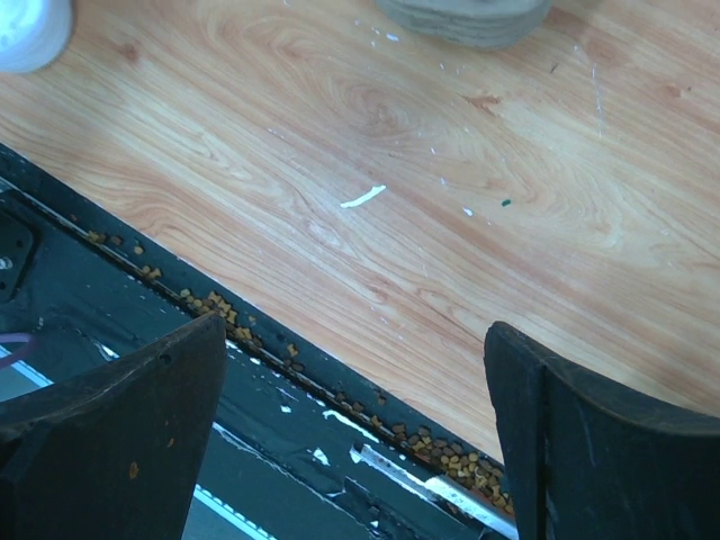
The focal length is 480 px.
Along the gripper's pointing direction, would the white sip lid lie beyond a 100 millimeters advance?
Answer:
Yes
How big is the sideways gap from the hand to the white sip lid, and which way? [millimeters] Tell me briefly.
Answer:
246 millimeters to the left, roughly.
